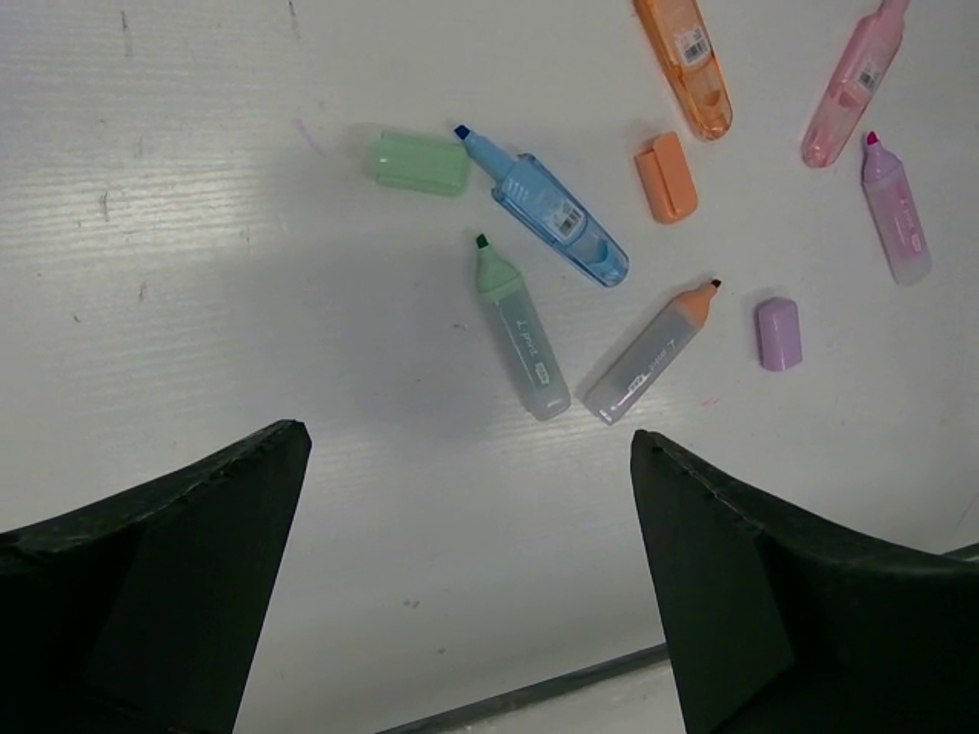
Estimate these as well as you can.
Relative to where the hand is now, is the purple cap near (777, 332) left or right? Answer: Right.
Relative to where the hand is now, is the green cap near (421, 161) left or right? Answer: Left.
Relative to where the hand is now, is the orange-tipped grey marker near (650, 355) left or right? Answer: Right.
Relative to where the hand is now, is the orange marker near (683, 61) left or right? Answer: Right.
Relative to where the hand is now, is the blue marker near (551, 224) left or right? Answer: Right.
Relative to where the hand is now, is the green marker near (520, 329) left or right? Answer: Right.
